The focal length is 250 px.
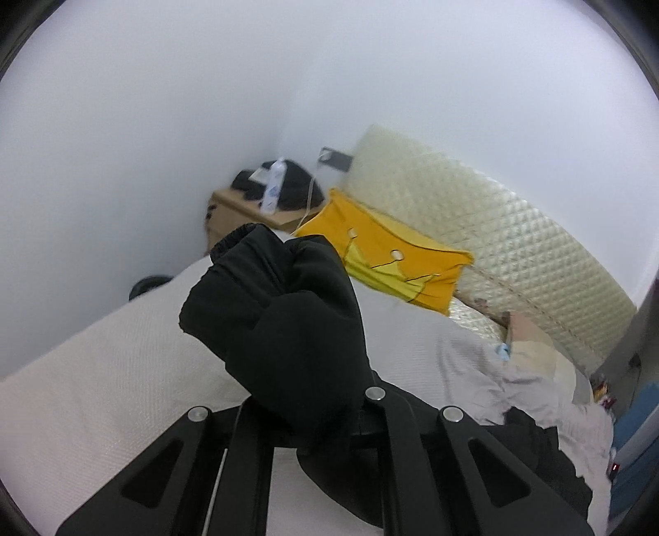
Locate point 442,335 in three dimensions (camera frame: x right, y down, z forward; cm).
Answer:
(28.3, 14.1, 56.2)

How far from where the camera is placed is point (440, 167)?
2.901 ft

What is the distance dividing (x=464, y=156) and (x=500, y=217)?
0.30 meters

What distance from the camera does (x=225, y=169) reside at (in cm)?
99.0

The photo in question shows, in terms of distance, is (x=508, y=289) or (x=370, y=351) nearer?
(x=370, y=351)

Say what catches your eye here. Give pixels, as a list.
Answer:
- elastic cuff (233, 241)

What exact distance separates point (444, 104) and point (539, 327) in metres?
1.09

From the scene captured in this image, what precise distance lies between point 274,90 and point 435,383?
1272mm

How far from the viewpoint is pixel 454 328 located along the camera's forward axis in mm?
580

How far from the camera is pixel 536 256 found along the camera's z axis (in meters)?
0.80

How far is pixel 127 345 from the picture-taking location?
33.4 cm

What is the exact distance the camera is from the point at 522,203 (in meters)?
0.78

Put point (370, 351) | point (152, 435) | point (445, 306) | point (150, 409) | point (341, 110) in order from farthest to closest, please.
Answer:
point (341, 110) → point (445, 306) → point (370, 351) → point (150, 409) → point (152, 435)

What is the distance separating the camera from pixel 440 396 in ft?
1.46

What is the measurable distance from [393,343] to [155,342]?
485mm

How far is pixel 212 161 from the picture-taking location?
900mm

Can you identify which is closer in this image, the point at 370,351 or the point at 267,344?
the point at 267,344

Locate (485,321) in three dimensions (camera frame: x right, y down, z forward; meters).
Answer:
(0.667, 0.184, 0.904)
